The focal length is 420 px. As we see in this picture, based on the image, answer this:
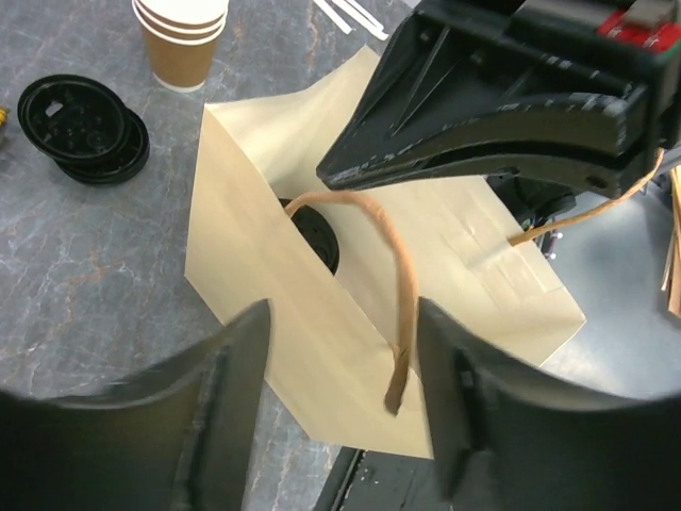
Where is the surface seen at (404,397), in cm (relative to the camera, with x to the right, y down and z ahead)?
(3.0, 7.3, 21.7)

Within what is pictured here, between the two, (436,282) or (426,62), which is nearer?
(426,62)

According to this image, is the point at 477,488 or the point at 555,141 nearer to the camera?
the point at 477,488

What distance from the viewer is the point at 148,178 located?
0.445 meters

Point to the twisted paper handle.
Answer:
[402, 309]

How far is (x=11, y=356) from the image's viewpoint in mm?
354

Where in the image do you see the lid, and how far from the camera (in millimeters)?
(316, 236), 357 millimeters

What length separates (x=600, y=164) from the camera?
144mm

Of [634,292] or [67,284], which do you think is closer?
[67,284]

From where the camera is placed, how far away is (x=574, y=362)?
0.574 meters

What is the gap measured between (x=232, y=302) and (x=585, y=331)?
515 millimetres

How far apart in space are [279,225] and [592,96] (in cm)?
13.5

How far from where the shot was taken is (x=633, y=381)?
0.604 m

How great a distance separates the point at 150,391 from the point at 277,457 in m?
0.375

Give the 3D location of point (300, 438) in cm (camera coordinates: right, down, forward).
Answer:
(-4.6, 18.2, 41.8)

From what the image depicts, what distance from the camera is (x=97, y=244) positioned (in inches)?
16.00

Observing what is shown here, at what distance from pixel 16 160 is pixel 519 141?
463 millimetres

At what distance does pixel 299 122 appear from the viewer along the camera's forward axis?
21.7cm

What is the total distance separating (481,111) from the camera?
0.476 ft
